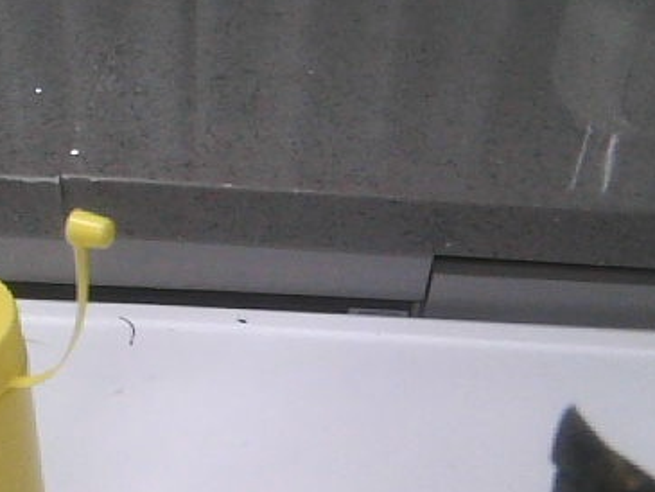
far object point [221, 453] vs point [336, 20]: point [336, 20]
point [234, 365] depth value: 51.4 centimetres
point [359, 392] camera distance: 50.8 centimetres
